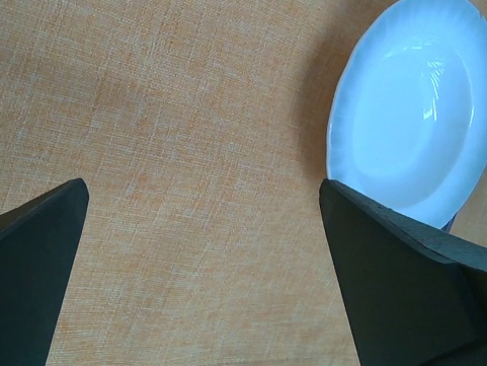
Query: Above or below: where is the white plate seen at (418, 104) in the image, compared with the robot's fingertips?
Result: above
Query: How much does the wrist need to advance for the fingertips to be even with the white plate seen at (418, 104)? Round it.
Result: 16 cm
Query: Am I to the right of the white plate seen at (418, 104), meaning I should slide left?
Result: nope
